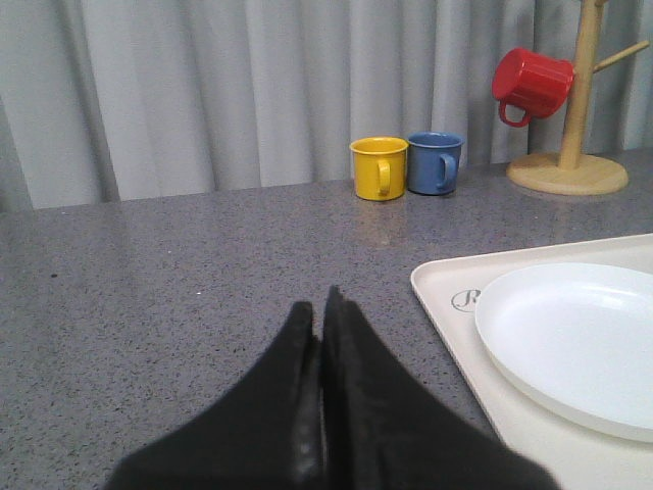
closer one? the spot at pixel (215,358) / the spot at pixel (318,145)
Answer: the spot at pixel (215,358)
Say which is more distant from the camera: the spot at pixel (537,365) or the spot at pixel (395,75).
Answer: the spot at pixel (395,75)
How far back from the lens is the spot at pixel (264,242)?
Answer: 565 mm
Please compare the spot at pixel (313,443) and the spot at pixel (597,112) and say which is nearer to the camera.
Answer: the spot at pixel (313,443)
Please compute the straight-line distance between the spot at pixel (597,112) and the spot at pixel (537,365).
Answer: 562 mm
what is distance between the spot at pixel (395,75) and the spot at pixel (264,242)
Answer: 315 mm
